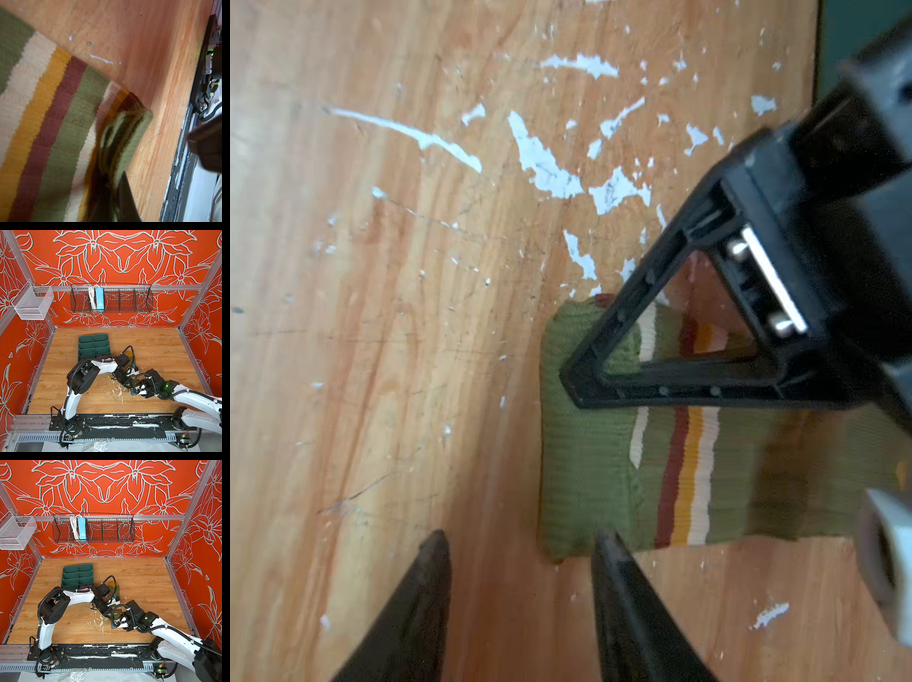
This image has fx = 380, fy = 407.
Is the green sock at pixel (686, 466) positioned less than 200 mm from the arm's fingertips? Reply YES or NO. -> YES
